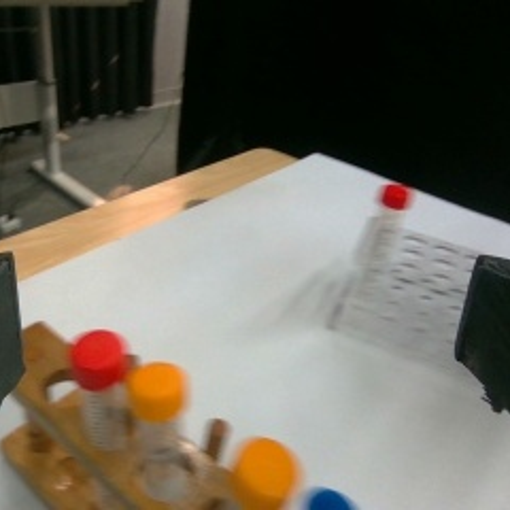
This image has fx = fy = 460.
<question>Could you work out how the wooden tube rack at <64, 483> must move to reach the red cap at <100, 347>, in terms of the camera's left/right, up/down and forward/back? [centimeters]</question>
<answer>right 3.4 cm; up 8.7 cm; back 7.5 cm</answer>
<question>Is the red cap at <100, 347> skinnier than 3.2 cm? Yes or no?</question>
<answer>yes</answer>
